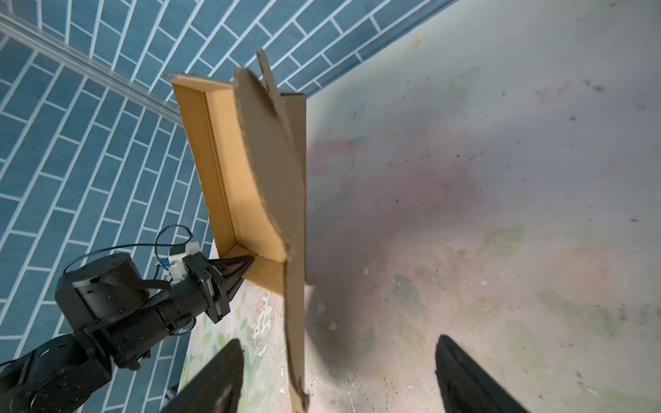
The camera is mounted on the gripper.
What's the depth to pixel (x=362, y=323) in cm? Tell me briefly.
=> Pixel (x=362, y=323) is at a depth of 32.3 cm.
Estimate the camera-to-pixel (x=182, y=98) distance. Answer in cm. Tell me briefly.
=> The range from the camera to pixel (x=182, y=98) is 29.5 cm.
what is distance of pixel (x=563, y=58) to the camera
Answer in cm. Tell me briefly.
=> The range from the camera to pixel (x=563, y=58) is 25.9 cm.
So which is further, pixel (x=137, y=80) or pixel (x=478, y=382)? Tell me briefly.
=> Seen from the camera, of pixel (x=137, y=80) and pixel (x=478, y=382) the further one is pixel (x=137, y=80).
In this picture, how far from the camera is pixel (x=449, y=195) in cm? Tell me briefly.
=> Pixel (x=449, y=195) is at a depth of 29.7 cm.
